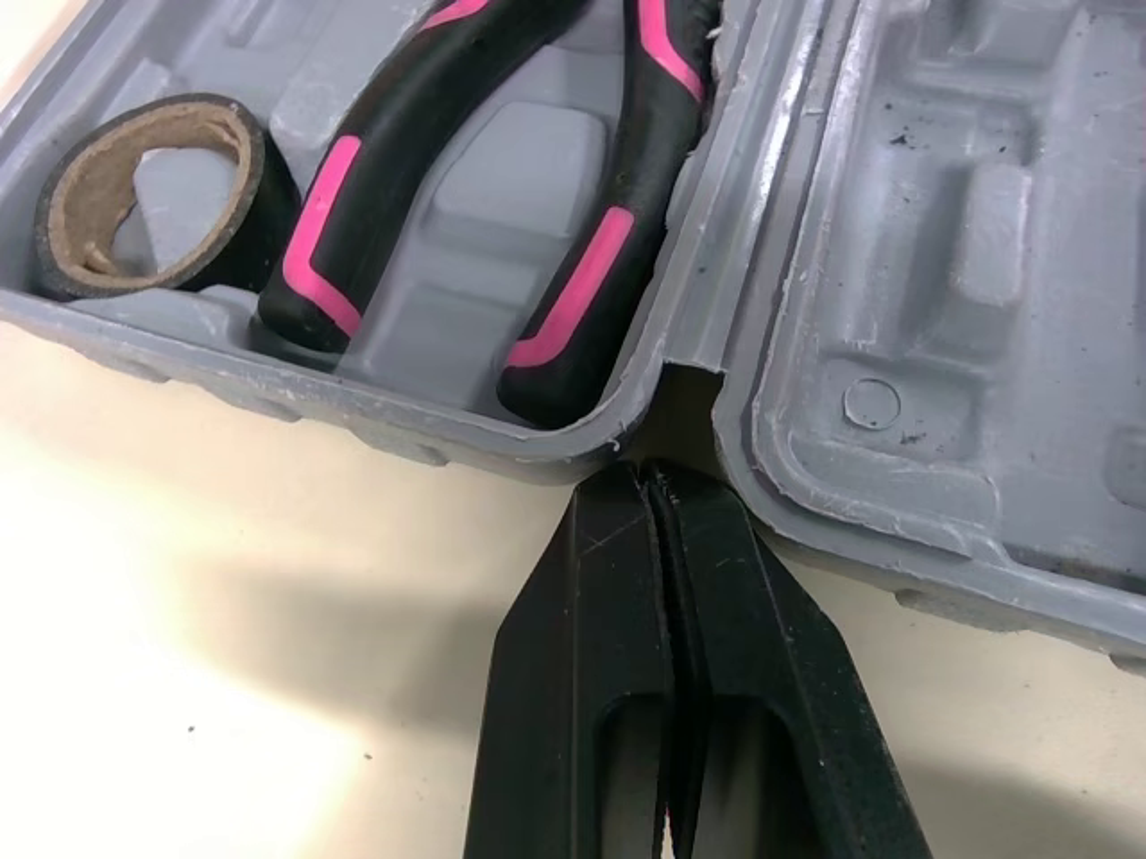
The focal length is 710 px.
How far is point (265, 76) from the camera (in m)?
0.14
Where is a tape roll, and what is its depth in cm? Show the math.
Pixel: (85, 206)
Edge pixels: (39, 201), (295, 187)
Size in the image = √((295 − 39)² + (201 − 187)²) = 256 px
Real size ≈ 4.3 cm
Distance = focal length × real size ÷ size in the image = 710 × 4.3 ÷ 256 = 11.9 cm
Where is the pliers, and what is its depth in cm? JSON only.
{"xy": [462, 52], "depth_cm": 11.6}
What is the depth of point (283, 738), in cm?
10.1
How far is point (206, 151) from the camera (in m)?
0.12
